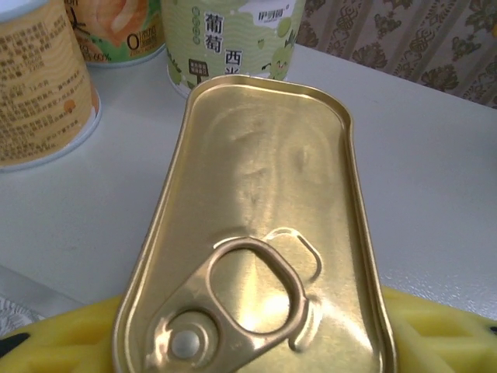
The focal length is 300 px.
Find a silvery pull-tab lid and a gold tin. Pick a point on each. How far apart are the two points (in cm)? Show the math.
Silvery pull-tab lid: pixel (194, 336), depth ≈ 5.8 cm
Gold tin: pixel (254, 280), depth ≈ 6.7 cm
Difference in the image plane ≈ 1.4 cm
Depth difference = 6.7 - 5.8 = 0.9 cm
Distance = sqrt(difference in the image plane^2 + depth difference^2) = sqrt(1.4^2 + 0.9^2) = 1.7 cm
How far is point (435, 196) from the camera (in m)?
0.154
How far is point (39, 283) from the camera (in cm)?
10.6
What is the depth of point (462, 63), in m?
0.546
